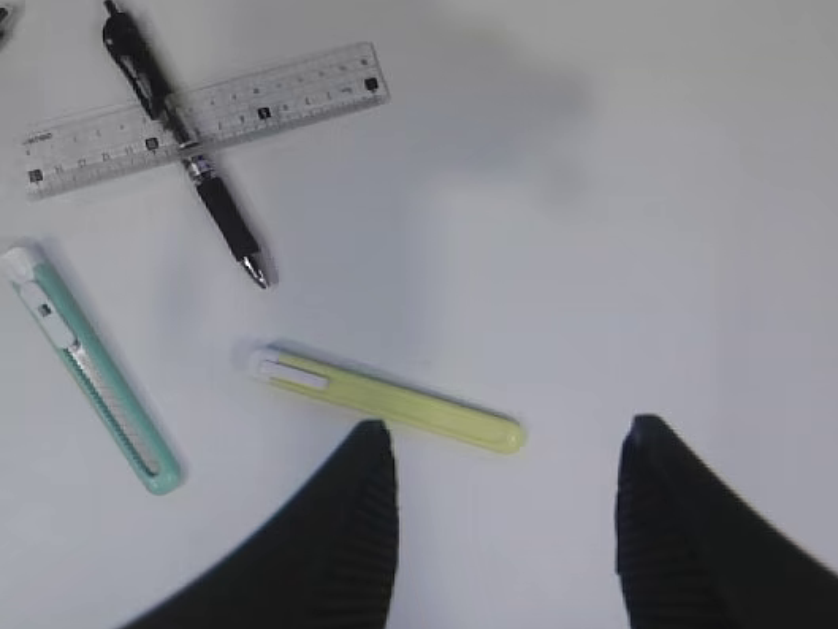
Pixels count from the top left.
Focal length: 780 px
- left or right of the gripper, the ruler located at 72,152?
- From what I can see, left.
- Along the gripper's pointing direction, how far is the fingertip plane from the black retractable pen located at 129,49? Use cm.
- Approx. 26.4 cm.
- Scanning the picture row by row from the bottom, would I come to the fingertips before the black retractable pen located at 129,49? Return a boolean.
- True.
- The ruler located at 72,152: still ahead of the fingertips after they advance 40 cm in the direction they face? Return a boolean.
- false
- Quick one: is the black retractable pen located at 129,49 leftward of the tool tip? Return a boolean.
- true
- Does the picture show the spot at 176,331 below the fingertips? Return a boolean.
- False.
